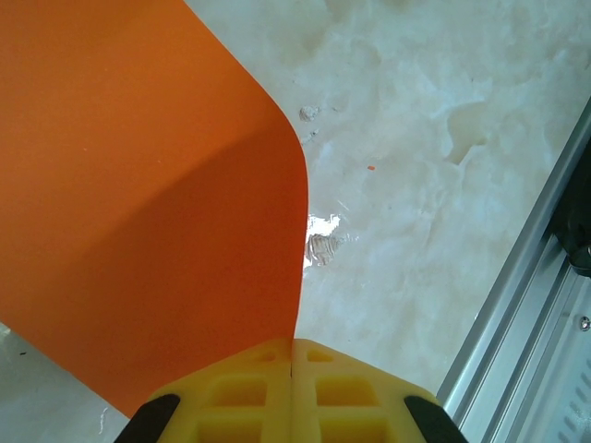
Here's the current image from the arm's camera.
Operator: How far away from the viewer does the aluminium rail near (526, 305) sit?
Robot: 0.22 m
Operator: farther from camera: point (279, 83) or point (83, 122)?
Robot: Point (279, 83)
Operator: am i right that point (355, 379) is further from camera than point (245, 175)
Write 1 for yes and 0 for no.
Robot: 0
Operator: Depth reading at point (250, 298)?
Robot: 0.14 m
Operator: How far back from the lens is point (94, 23)?
Robot: 0.12 m
Operator: The aluminium rail near (526, 305) is how far from point (83, 122)?
Robot: 0.25 m
Operator: Tell me how far it is between point (94, 23) and point (78, 218).
Robot: 0.06 m
